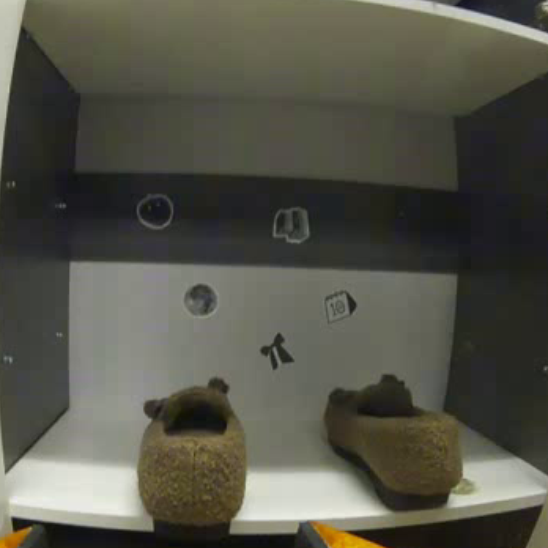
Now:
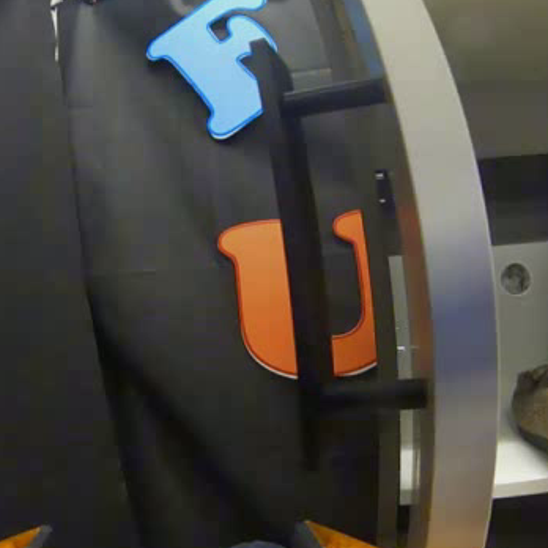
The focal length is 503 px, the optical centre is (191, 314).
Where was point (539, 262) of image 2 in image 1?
[227, 286]
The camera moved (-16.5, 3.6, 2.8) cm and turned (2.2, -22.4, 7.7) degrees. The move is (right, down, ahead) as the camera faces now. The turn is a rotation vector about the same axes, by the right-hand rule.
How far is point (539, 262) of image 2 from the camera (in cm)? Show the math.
Same point in image 1: (227, 286)
Lens distortion: too large to triangulate
Depth: about 49.0 cm
